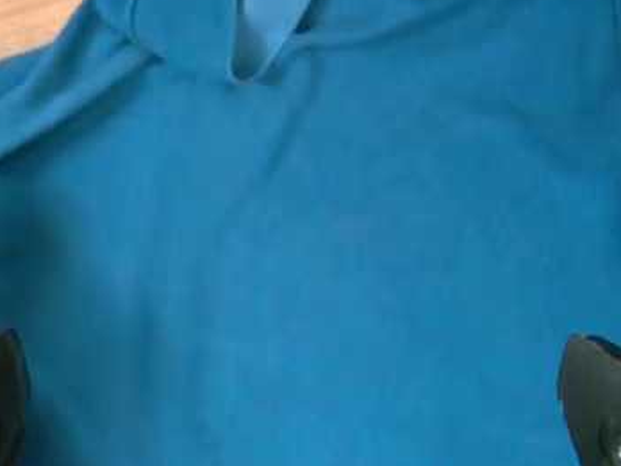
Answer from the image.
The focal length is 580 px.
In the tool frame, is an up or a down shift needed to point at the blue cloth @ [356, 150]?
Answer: down
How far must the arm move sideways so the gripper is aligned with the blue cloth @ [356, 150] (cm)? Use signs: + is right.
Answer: 2.8
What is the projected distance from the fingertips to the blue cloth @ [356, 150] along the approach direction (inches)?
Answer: 9.0
